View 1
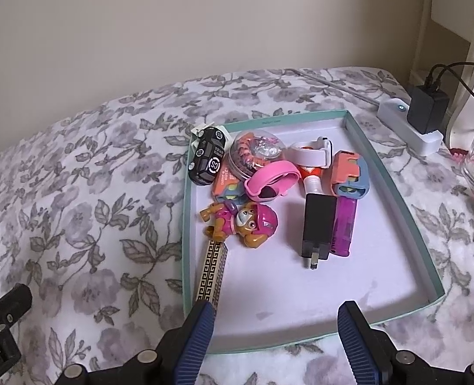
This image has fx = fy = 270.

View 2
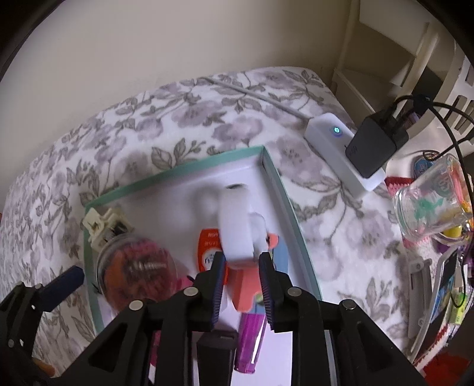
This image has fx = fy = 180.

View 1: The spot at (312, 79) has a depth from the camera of 0.501 metres.
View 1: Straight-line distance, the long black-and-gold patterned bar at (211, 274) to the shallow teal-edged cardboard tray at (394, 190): 0.212 metres.
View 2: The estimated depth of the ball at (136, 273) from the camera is 0.113 metres.
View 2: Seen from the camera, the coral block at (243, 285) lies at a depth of 0.135 metres.
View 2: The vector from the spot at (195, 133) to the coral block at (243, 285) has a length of 0.199 metres.
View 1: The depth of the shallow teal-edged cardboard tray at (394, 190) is 0.256 metres.
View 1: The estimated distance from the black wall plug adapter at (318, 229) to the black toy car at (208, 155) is 0.157 metres.
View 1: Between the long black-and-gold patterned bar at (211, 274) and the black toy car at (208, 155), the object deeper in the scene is the black toy car.
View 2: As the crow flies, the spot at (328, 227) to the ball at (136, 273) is 0.184 metres.
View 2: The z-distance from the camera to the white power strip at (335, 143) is 0.184 metres.
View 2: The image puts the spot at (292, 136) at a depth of 0.221 metres.
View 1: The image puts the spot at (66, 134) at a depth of 0.563 metres.
